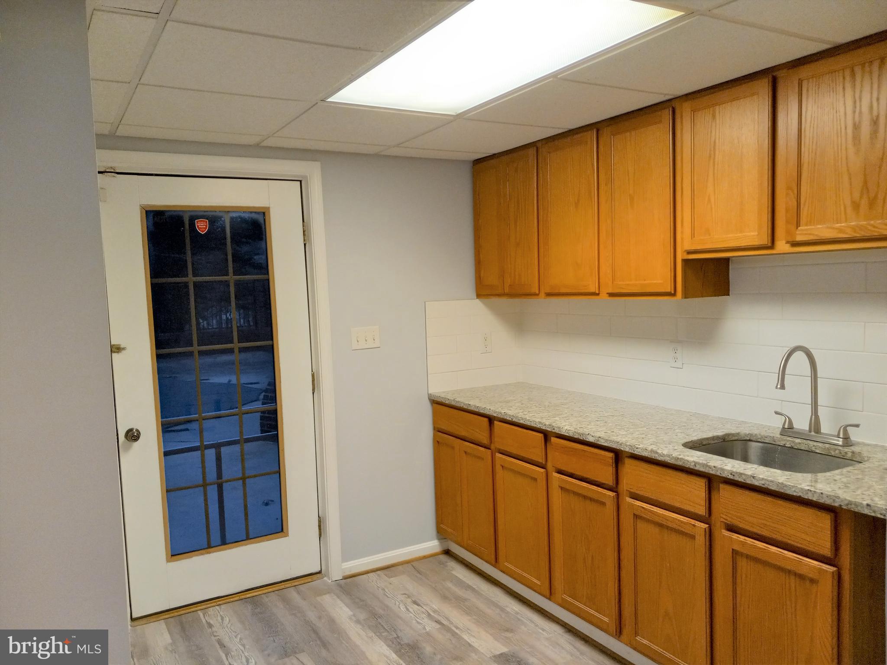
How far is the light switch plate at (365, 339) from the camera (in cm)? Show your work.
Edge pixels: (351, 337), (379, 337)
Real size ≈ 14.8 cm
Size in the image = 379 - 351 = 28 px
Focal length ≈ 690 px
Depth = focal length * real size / size in the image = 690 * 14.8 / 28 = 364.7 cm
